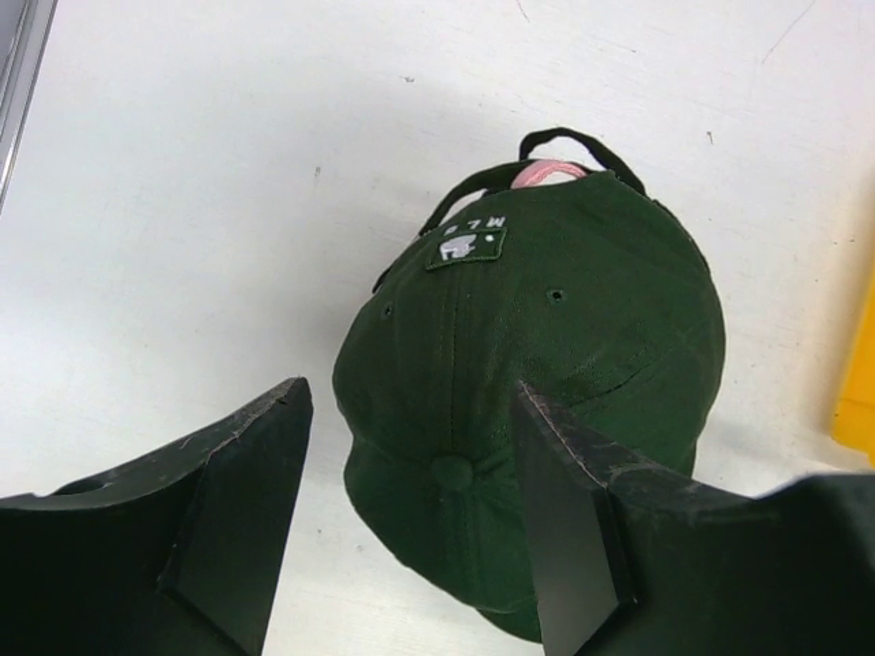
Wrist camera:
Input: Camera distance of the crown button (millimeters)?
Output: 168 millimetres
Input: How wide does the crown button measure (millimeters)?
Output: 13 millimetres
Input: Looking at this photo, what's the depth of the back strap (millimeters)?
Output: 426 millimetres
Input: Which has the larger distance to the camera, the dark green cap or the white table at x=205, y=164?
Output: the white table
